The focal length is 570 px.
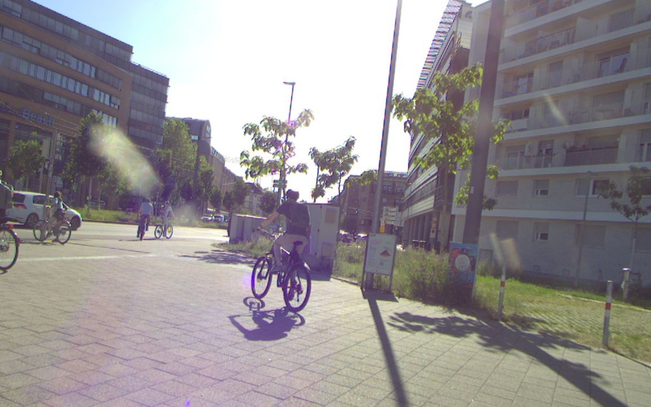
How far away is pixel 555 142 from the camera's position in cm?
4301

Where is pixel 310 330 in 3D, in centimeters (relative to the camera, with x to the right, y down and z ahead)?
(-20, 157, 724)

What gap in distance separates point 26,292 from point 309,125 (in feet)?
60.6

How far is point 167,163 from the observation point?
45489 millimetres

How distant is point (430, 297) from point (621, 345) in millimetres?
3696

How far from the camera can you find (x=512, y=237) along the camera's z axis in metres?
46.2

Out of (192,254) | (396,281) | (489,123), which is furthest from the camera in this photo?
(192,254)

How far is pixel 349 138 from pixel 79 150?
659 inches

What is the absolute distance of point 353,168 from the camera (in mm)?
34046

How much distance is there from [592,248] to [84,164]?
33.4 m

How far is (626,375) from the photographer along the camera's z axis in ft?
23.0

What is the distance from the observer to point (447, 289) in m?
12.0

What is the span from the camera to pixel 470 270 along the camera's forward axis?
1218 centimetres

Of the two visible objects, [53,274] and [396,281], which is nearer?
[53,274]

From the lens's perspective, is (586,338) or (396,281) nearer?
(586,338)

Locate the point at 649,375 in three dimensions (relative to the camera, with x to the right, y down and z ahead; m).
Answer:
(3.83, 1.98, 7.28)

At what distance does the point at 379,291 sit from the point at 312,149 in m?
21.4

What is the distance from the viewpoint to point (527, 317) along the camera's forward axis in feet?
35.6

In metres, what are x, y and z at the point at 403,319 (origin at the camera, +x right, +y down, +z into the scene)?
(1.22, 1.80, 9.31)

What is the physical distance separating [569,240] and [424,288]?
32740 millimetres

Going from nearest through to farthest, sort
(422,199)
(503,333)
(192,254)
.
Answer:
(503,333) < (192,254) < (422,199)

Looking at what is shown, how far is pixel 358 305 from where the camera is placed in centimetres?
1021
